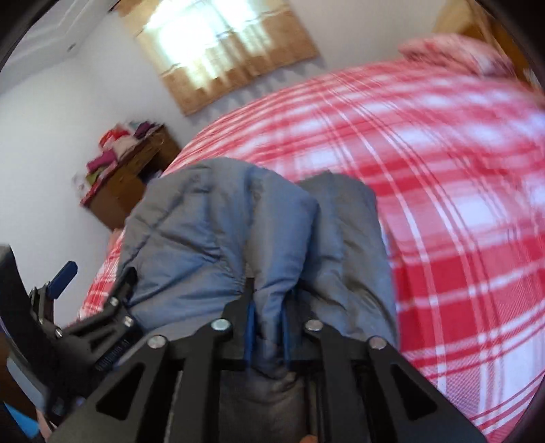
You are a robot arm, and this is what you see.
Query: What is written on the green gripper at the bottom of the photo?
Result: The gripper is black, with no writing visible.
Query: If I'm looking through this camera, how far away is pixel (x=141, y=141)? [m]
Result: around 1.678 meters
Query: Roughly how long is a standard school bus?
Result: A full-size school bus is usually about 11 to 12 metres long.
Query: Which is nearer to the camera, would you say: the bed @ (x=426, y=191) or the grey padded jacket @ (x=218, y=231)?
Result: the grey padded jacket
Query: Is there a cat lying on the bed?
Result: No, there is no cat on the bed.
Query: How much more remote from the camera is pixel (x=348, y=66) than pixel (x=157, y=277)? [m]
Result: around 1.247 meters
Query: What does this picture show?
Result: A black gripper reaches over a dark grey piece of fabric lying on a bed with a red and white checked cover, with a curtained window and a small heap of colourful things in the background.
